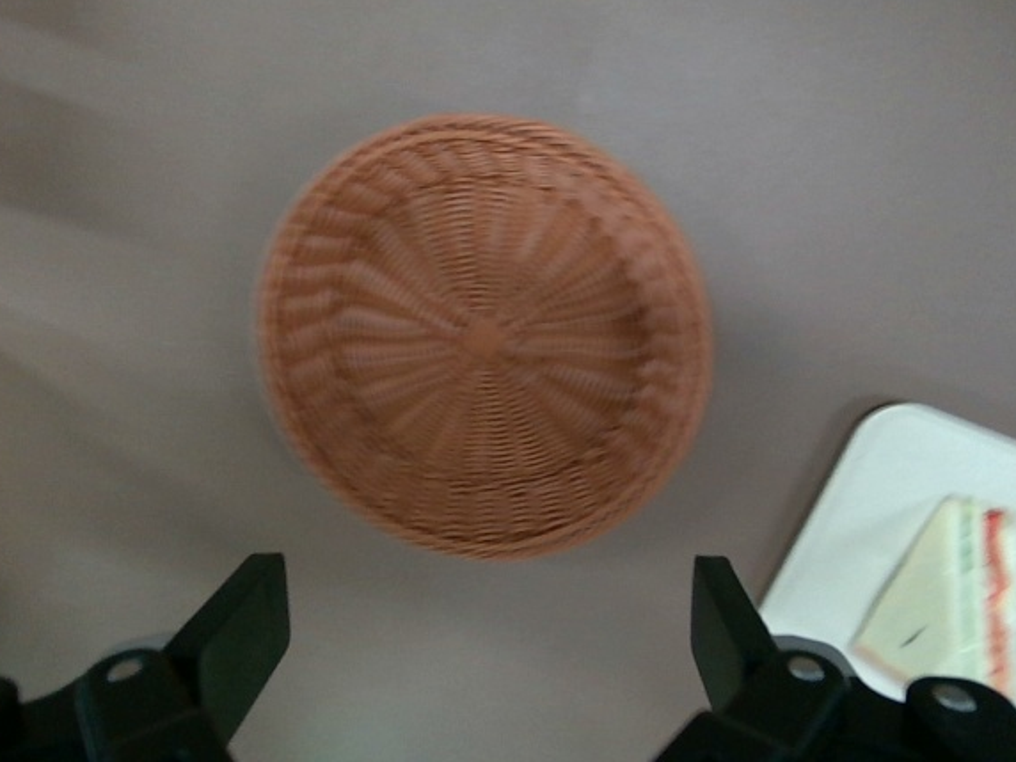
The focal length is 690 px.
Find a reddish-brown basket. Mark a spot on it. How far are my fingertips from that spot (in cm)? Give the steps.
Where the fingertips would meet: at (495, 565), depth ≈ 16.3 cm
Reddish-brown basket: at (489, 322), depth ≈ 47.7 cm
Forward = object depth − fingertip depth = 47.7 − 16.3 = 31.4 cm
Right of the fingertips ≈ -2.7 cm
Down from the fingertips ≈ -6.8 cm
Distance = √(forward² + right² + down²) = √(31.4² + (-2.7)² + (-6.8)²) = 32.2 cm
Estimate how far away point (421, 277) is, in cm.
47.6
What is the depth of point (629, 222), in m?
0.424
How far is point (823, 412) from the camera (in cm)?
48.4
